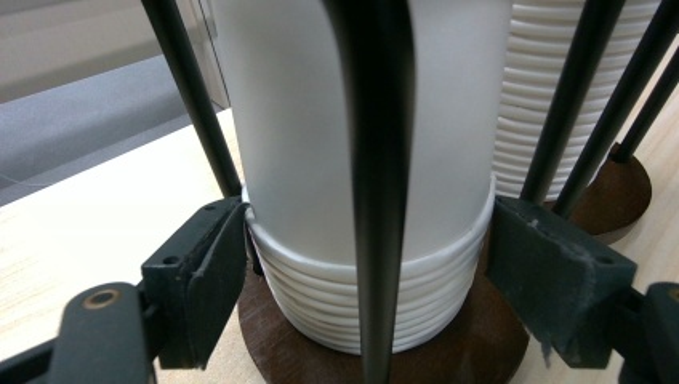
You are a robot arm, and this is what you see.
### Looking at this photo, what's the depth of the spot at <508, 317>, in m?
The spot at <508, 317> sits about 0.112 m away.

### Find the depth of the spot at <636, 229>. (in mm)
About 147 mm from the camera.

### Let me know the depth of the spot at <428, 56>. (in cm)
Approximately 4.7 cm.

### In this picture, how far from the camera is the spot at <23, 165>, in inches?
Its depth is about 54.2 in.

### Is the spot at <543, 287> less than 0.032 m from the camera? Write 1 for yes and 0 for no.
0

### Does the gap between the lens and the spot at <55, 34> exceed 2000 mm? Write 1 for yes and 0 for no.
0

